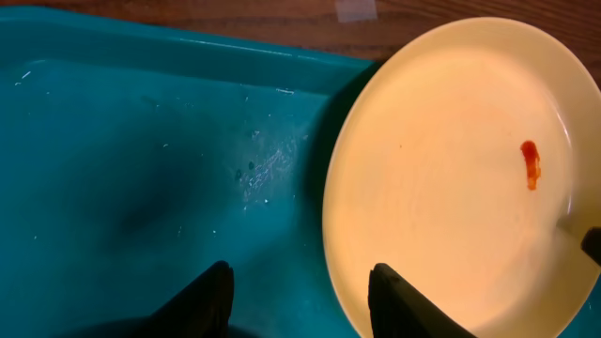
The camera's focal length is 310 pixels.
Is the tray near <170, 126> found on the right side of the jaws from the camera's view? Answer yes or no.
no
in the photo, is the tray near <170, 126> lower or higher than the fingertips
higher
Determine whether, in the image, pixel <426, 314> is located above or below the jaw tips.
below
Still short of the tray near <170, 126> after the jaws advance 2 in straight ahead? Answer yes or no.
yes
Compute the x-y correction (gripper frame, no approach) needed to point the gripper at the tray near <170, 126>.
left: 2.4 in, then up: 1.1 in
